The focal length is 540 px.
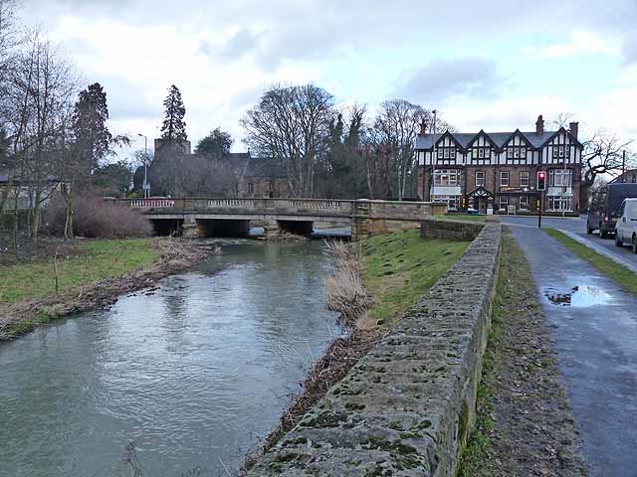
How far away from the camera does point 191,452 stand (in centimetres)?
640

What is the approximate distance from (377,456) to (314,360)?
713 centimetres

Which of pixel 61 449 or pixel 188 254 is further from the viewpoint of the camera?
pixel 188 254

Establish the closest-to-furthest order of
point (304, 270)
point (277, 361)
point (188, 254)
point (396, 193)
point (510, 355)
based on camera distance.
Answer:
1. point (510, 355)
2. point (277, 361)
3. point (304, 270)
4. point (188, 254)
5. point (396, 193)

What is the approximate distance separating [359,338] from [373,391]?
6567 mm

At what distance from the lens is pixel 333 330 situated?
38.7ft

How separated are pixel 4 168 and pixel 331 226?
35372mm

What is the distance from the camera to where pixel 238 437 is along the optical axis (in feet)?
22.1

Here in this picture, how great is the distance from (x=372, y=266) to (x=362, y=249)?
760 centimetres

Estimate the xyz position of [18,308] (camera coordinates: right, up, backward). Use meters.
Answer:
(-7.26, -1.70, -13.11)

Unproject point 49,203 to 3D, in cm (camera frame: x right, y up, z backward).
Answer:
(-1472, 193, -2964)

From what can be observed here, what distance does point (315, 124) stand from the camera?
5903cm

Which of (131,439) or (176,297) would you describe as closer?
(131,439)

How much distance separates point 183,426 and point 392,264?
47.1 feet

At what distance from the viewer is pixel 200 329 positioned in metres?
12.1

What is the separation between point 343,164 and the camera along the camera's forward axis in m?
65.4

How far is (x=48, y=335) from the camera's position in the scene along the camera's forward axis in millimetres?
11797

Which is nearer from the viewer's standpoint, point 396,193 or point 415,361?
point 415,361

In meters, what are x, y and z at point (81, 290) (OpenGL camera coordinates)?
(-6.92, -1.52, -15.80)

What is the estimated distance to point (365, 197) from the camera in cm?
6775

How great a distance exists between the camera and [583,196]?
228ft

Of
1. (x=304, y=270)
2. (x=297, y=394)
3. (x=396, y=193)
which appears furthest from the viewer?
(x=396, y=193)

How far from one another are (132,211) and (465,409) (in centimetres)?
3483
